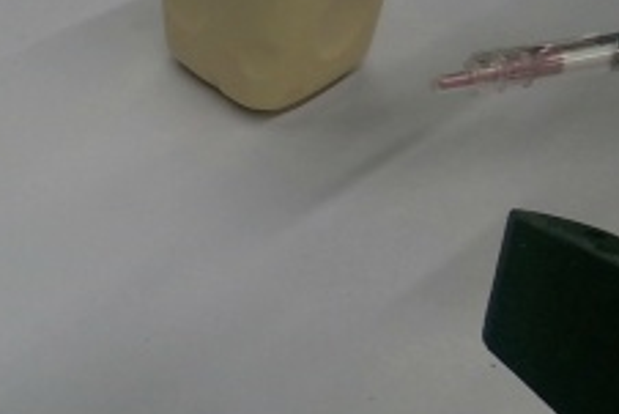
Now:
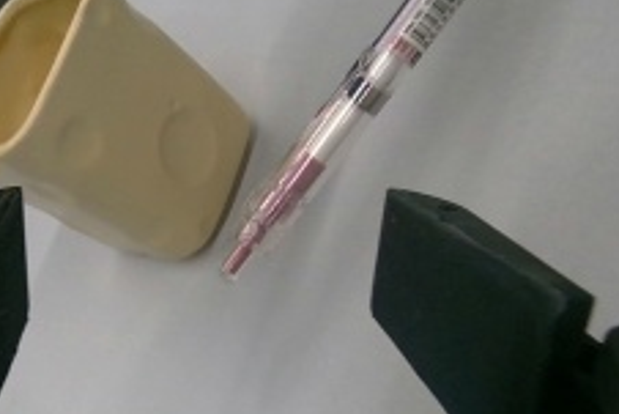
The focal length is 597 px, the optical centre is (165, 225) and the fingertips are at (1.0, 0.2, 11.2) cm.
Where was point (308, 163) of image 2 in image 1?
[556, 58]
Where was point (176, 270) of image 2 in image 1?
[234, 120]
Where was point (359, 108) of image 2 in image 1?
[613, 59]
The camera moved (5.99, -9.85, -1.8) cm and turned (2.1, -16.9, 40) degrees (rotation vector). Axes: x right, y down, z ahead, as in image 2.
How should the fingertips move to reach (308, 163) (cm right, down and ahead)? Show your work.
Match in image 1: (556, 58)
Lens distortion: small
Corrected for the turn = (556, 58) rotated by (-2.1, 16.9, -40) degrees = (583, -278)
Shift in y = -278 − 163 = -441 px
Pixels from centre = -278 − 225 = -503 px
Depth = (focal length × move down − pixels from centre × move ahead) / shift = (597 × (-9.85) − (-503) × (-1.8)) / (-441) = (-5880.45 − 905.4) / (-441) = -6785.85 / (-441) = 15.4 cm
Right of the camera = (x − centre x) × depth / focal length = (308 − 165) × 15.4 / 597 = 3.7 cm
Down from the camera = (y − centre y) × depth / focal length = (163 − 225) × 15.4 / 597 = -1.6 cm
From the fingertips = (right, down, depth) − fingertips = (3.7, -1.6, 15.4) − (1.0, 0.2, 11.2) = (2.7, -1.8, 4.2) cm
Between the fingers? no
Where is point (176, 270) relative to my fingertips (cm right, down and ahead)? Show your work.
Match in image 1: (234, 120)
Lens distortion: small
Corrected for the turn = (234, 120) rotated by (-2.1, 16.9, -40) degrees = (324, 53)
Shift in y = 53 − 270 = -217 px
Pixels from centre = 53 − 225 = -172 px
Depth = (focal length × move down − pixels from centre × move ahead) / shift = (597 × (-9.85) − (-172) × (-1.8)) / (-217) = (-5880.45 − 309.6) / (-217) = -6190.05 / (-217) = 28.5 cm
Right of the camera = (x − centre x) × depth / focal length = (176 − 165) × 28.5 / 597 = 0.5 cm
Down from the camera = (y − centre y) × depth / focal length = (270 − 225) × 28.5 / 597 = 2.1 cm
From the fingertips = (right, down, depth) − fingertips = (0.5, 2.1, 28.5) − (1.0, 0.2, 11.2) = (-0.5, 1.9, 17.3) cm
Between the fingers? no
